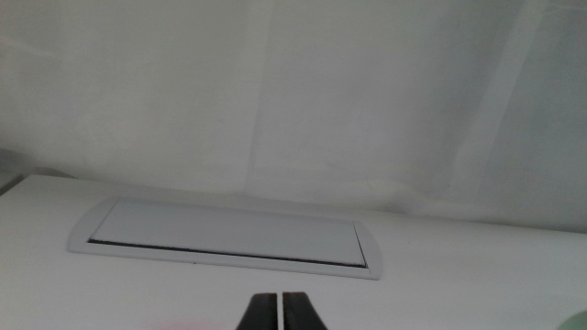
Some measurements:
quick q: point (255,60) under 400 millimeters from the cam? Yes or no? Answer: No.
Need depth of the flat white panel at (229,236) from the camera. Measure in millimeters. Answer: About 465 millimeters.
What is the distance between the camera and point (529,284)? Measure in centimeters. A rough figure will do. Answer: About 46 centimeters.
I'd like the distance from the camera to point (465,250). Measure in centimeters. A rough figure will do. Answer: About 51 centimeters.
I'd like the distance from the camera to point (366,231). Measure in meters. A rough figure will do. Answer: About 0.52 meters.
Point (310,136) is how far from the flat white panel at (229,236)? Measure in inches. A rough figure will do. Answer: About 7 inches.
